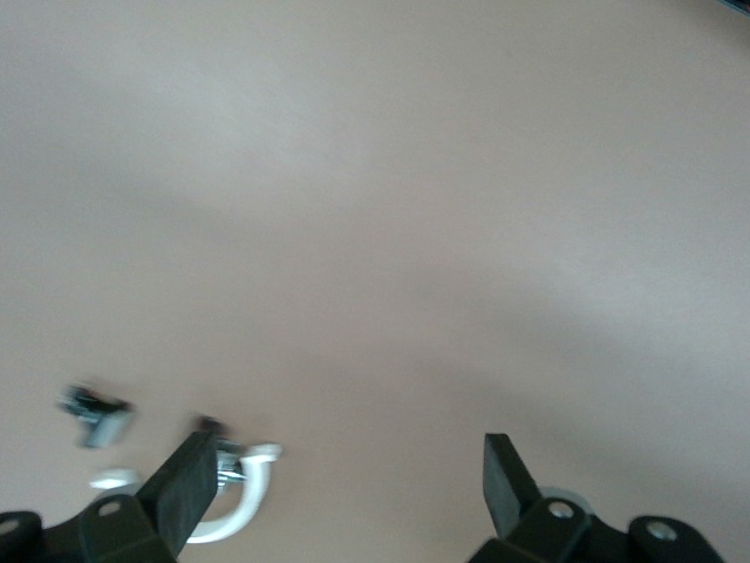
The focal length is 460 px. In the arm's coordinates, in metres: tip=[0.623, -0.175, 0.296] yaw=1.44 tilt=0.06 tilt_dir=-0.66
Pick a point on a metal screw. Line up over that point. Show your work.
Metal screw: pixel (658, 528)
Spot straight below the gripper: (377, 306)
Error right in the image ~ 0.072 m
Error up in the image ~ 0.019 m (measured parallel to the ground, though from here the point appears below the landing spot)
Image right, in the arm's axes = (cos(yaw), sin(yaw)) = (cos(1.44), sin(1.44)) = (0.130, 0.991)
Image up, in the arm's axes = (-sin(yaw), cos(yaw)) = (-0.991, 0.130)
Move = error right * image right + error up * image up = 0.072 * (0.130, 0.991) + 0.019 * (-0.991, 0.130) = (-0.009, 0.074) m
New position = tip + move = (0.623, -0.175) + (-0.009, 0.074) = (0.614, -0.101) m
Distance to move = sqrt((-0.009)**2 + 0.074**2) = 0.075 m
Lined up before the move (within 0.02 m)? 0.075 >= 0.02, so no
